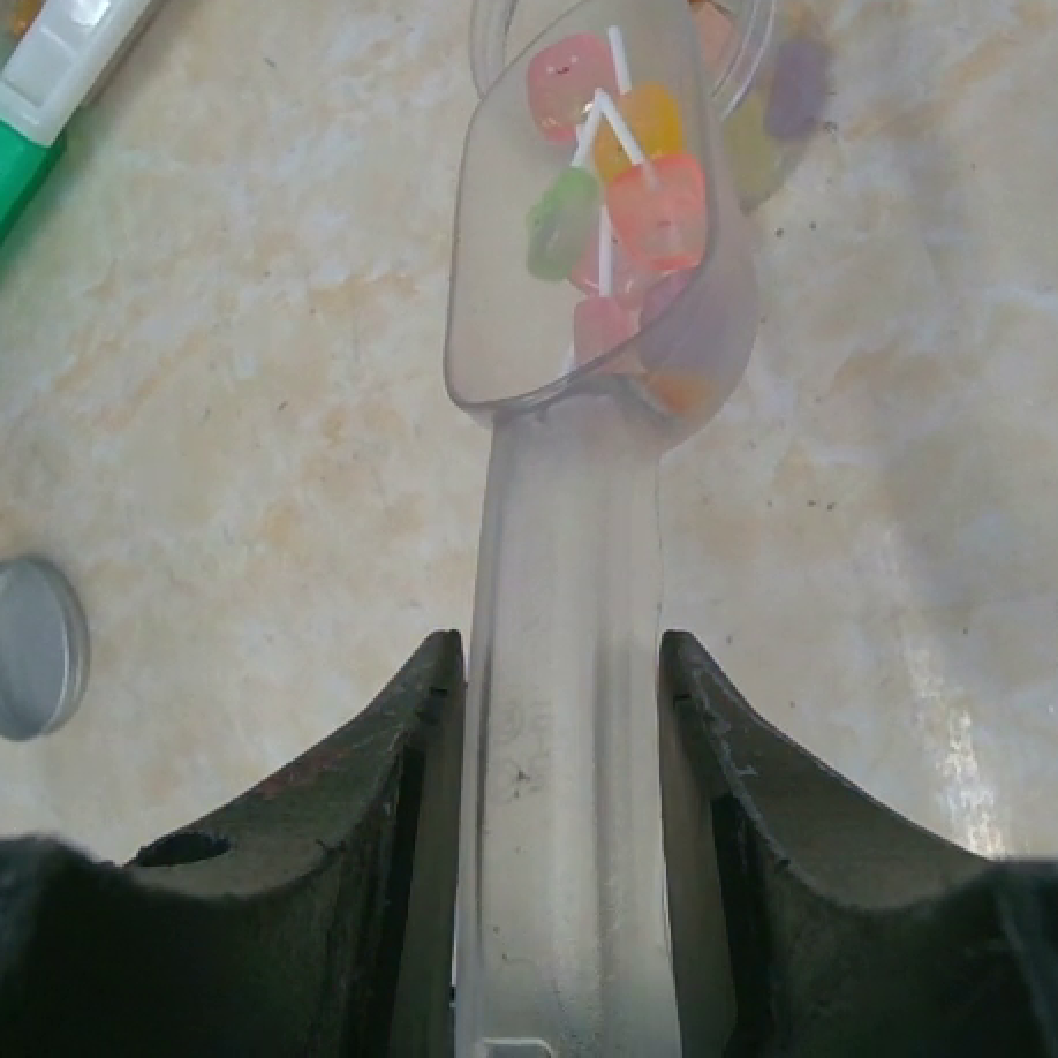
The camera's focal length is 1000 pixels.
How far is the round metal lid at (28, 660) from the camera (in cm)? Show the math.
Physical span ≈ 8.4 cm
Edge pixels: (4, 563), (46, 731)
Apparent span = sqrt((46 - 4)^2 + (731 - 563)^2) = 173 px
Depth = focal length * physical span / apparent span = 1000 * 8.4 / 173 = 48.6 cm
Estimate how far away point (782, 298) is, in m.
0.295
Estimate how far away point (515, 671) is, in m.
0.138
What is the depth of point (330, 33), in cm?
38.3
